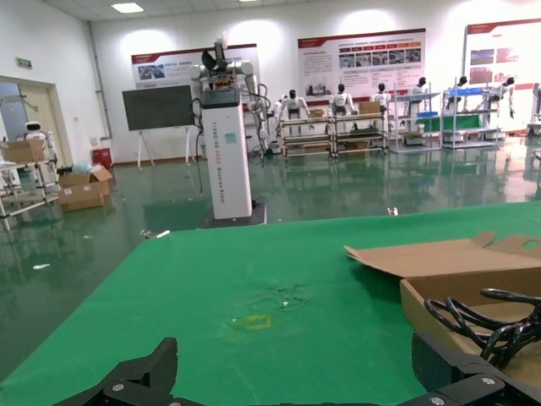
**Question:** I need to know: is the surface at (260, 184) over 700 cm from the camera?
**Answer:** no

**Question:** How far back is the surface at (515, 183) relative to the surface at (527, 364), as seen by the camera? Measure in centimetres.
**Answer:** 319

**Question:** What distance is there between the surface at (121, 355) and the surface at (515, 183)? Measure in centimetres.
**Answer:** 427

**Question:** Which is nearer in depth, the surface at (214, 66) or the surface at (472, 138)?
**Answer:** surface at (214, 66)

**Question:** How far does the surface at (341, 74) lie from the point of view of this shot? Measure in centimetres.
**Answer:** 641

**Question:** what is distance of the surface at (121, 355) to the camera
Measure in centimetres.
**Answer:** 47

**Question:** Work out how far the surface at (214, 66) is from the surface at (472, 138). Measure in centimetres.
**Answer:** 504

